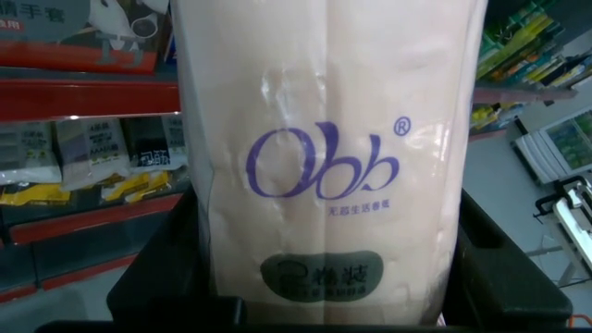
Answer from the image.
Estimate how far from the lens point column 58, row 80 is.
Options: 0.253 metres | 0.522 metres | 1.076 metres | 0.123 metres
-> 0.253 metres
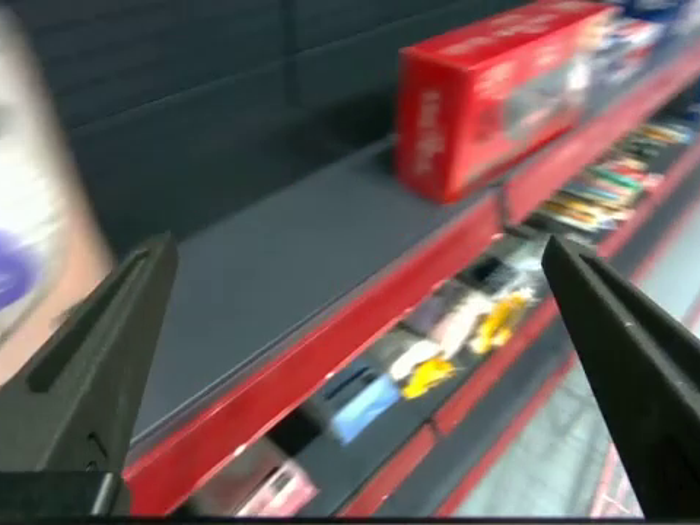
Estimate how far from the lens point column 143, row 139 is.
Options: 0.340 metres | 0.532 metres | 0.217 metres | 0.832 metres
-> 0.532 metres
